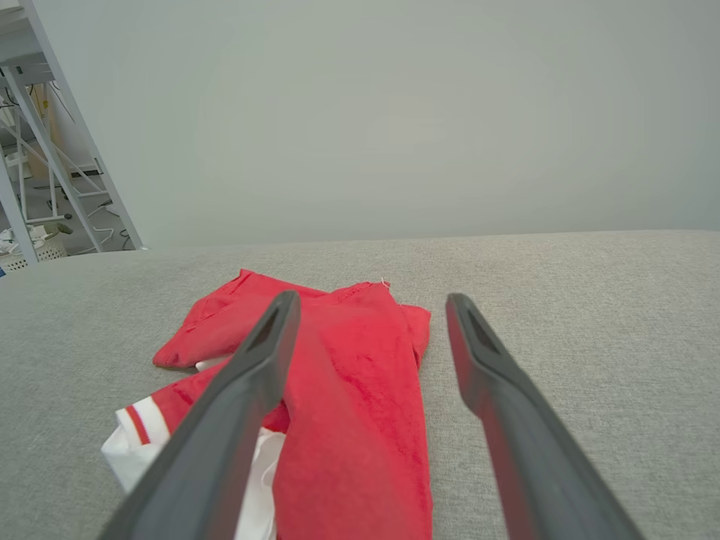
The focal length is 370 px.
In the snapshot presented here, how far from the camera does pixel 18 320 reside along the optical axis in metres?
0.40

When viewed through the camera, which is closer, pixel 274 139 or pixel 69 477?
pixel 69 477

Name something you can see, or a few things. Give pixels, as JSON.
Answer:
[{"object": "garment", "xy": [346, 375]}]

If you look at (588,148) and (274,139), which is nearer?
(588,148)

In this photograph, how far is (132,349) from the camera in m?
0.32

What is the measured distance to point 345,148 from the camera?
24.74 inches

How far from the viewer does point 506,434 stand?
6.9 centimetres

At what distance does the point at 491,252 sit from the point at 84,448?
392 mm

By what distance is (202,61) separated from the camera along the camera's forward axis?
0.61 metres

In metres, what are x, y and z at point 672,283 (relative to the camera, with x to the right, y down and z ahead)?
(0.275, 0.012, 0.319)

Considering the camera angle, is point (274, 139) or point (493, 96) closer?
point (493, 96)

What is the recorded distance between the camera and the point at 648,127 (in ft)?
1.69

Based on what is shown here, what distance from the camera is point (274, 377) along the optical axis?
8.5 cm

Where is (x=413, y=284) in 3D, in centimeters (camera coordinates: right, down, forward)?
(5.2, 1.4, 35.8)

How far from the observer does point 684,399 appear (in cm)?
21.7

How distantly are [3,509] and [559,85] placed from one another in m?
0.71

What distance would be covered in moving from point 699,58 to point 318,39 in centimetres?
51.9

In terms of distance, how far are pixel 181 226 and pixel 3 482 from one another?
25.42 inches
